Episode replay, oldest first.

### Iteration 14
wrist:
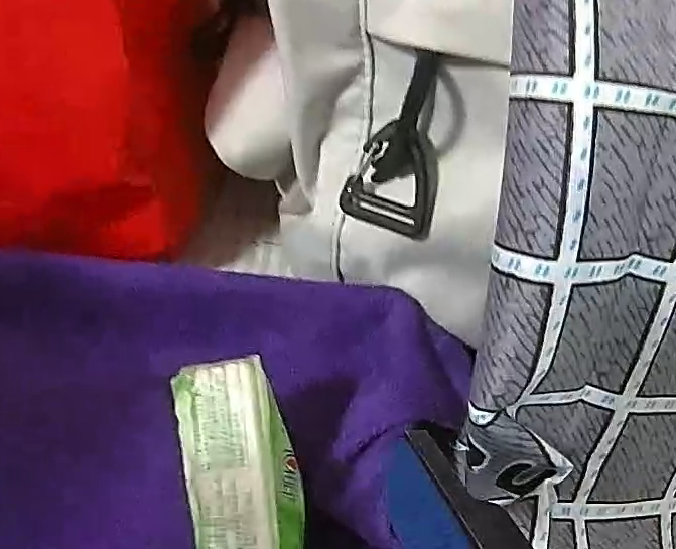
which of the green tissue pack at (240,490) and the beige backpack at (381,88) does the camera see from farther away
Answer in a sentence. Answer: The beige backpack is deeper.

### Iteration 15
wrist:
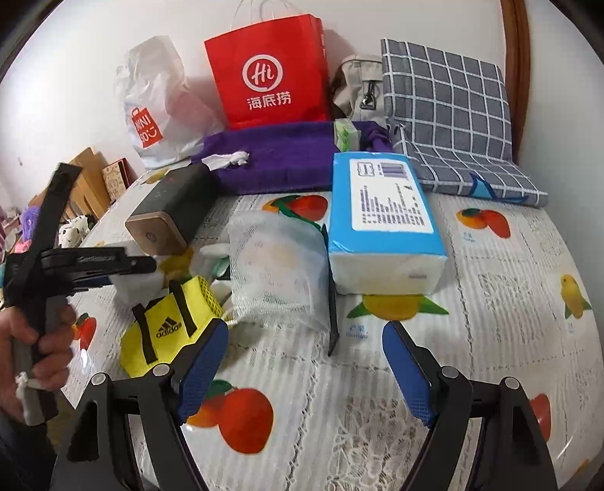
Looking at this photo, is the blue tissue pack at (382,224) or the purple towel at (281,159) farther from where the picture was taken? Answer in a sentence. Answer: The purple towel, it's more distant.

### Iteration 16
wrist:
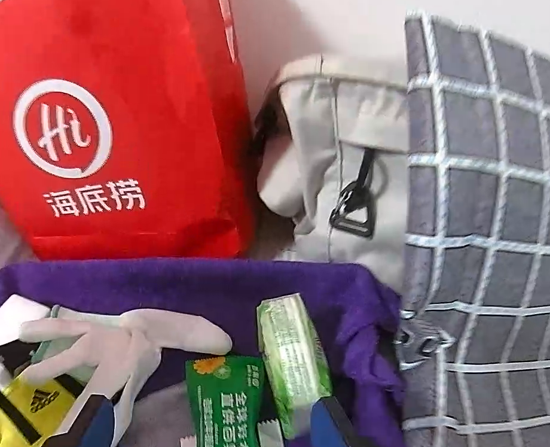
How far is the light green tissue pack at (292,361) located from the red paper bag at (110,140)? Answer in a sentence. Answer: That's roughly 0.191 metres.
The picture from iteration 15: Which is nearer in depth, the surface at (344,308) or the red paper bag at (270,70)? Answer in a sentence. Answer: Pretty sure it's the surface at (344,308).
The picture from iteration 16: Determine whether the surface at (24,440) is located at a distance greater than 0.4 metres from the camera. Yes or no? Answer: No.
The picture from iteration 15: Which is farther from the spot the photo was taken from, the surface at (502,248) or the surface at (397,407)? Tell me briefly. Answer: The surface at (502,248).
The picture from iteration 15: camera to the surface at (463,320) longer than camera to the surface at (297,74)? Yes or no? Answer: No.
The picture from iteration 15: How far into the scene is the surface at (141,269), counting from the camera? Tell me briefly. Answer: Maybe 0.192 metres.
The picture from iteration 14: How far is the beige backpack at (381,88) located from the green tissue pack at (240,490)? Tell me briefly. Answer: Looks like 0.134 metres.
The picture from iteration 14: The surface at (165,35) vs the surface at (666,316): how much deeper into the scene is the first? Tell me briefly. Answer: By about 0.062 metres.
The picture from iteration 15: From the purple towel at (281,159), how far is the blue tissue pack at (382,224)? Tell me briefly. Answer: Roughly 0.280 metres.
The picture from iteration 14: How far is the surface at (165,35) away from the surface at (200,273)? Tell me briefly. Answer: Approximately 0.094 metres.
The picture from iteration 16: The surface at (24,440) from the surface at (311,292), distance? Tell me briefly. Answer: Straight line: 0.229 metres.
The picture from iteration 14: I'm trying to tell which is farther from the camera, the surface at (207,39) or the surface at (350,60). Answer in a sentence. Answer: The surface at (207,39) is farther.
